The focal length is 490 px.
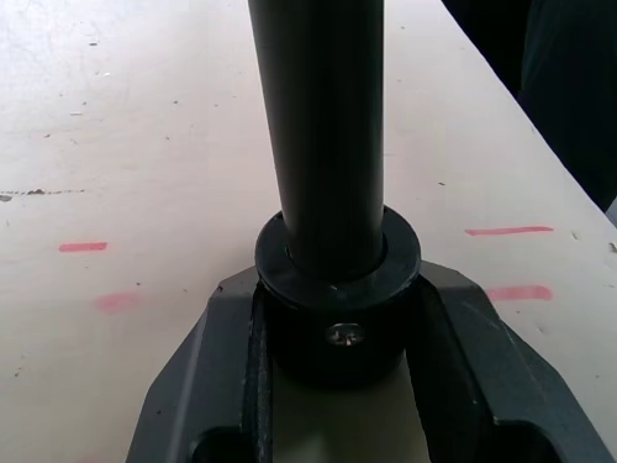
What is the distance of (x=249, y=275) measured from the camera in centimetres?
8.4

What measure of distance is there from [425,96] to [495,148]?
3.8 centimetres

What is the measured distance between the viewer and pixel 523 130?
16.9 centimetres

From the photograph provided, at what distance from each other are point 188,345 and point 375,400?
42 mm

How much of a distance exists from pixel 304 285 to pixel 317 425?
30mm

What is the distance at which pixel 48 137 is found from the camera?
0.154 m

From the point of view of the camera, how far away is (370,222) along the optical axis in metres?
0.075

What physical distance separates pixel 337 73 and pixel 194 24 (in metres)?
0.183

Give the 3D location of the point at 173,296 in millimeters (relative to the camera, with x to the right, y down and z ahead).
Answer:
(-31, 15, 108)

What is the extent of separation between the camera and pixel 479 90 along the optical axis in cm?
18.9

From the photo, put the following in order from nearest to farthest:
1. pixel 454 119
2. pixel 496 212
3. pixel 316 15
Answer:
pixel 316 15
pixel 496 212
pixel 454 119

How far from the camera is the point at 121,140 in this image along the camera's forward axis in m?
0.154

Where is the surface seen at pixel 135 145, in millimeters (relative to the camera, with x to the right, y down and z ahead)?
(-56, -28, 153)

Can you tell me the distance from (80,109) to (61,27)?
2.98 inches

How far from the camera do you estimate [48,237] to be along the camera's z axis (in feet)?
0.398

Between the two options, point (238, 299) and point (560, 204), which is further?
point (560, 204)

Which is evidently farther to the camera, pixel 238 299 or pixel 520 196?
pixel 520 196

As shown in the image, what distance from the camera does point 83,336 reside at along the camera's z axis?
0.331ft

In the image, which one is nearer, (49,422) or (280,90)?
(280,90)

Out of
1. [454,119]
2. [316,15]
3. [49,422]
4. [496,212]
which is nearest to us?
[316,15]

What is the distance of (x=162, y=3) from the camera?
0.234m

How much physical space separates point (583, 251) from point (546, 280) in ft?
0.057

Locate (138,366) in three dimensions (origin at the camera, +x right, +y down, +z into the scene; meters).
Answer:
(-0.034, 0.027, 0.096)
